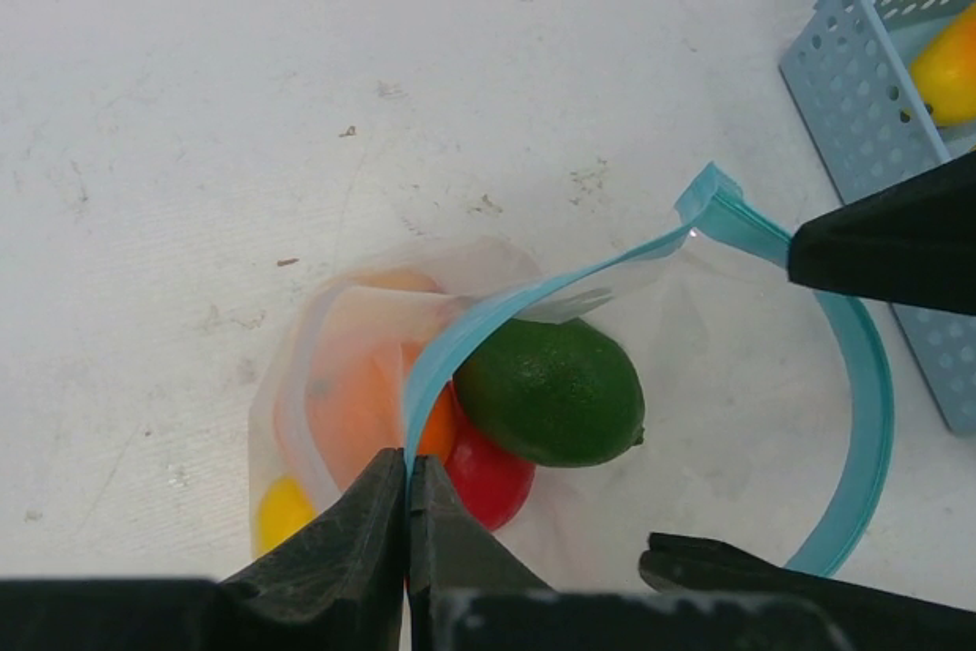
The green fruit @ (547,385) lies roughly 0.125 m from the fingertips.
